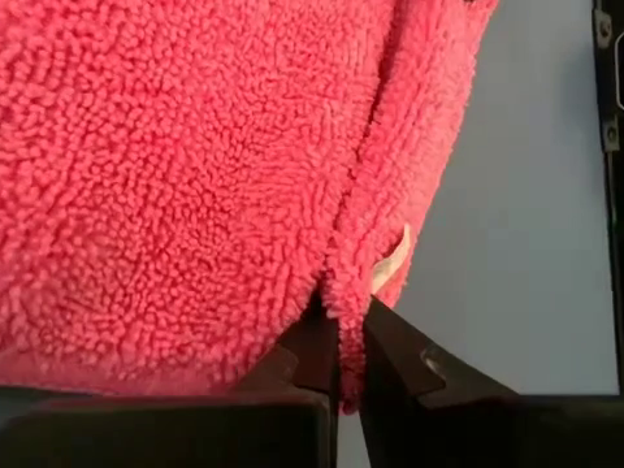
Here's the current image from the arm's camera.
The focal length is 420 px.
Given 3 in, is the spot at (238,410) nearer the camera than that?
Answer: yes
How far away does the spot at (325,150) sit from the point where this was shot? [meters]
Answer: approx. 0.102 m
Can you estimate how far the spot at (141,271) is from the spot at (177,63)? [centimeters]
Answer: approx. 4.4 cm
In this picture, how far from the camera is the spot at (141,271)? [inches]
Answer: approx. 3.3 in
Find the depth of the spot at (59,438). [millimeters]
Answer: approx. 36 mm
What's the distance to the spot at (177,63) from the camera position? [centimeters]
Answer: approx. 8.7 cm
